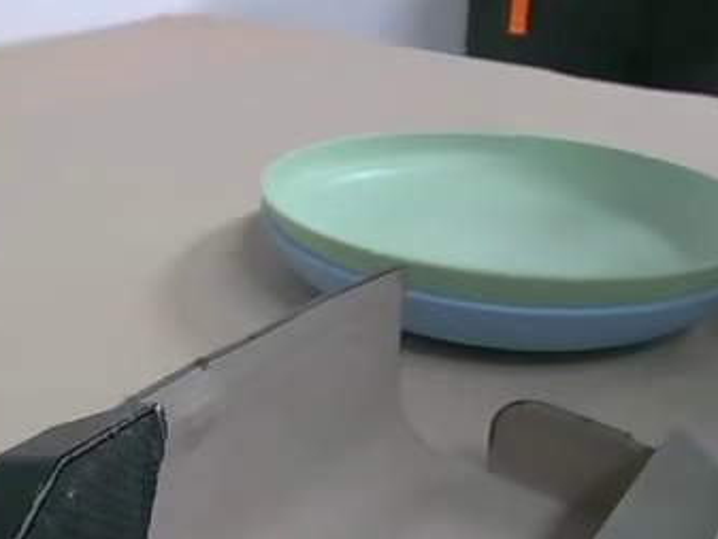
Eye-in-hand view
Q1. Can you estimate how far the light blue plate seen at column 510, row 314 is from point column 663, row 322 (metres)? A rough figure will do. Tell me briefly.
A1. Looks like 0.05 m.

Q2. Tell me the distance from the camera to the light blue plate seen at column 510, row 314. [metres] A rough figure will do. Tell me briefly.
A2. I'd say 0.25 m.

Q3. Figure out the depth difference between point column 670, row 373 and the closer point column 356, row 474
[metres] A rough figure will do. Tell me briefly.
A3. 0.06 m more distance.

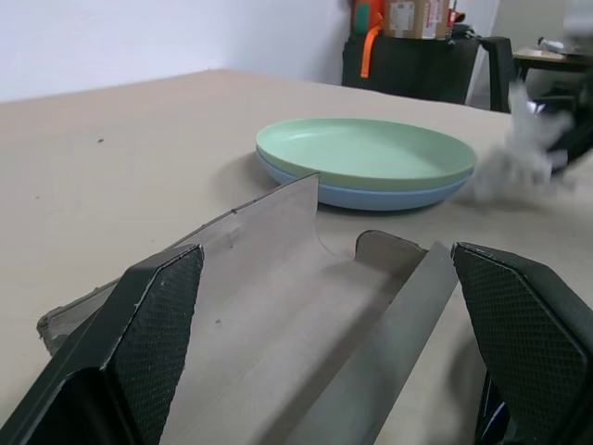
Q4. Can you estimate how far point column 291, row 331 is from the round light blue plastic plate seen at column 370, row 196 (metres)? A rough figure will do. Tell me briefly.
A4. Looks like 0.12 m.

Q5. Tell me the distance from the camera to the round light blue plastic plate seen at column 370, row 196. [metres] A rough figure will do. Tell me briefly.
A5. I'd say 0.26 m.

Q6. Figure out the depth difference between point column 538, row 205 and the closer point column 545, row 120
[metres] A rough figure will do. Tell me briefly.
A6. 0.04 m more distance.

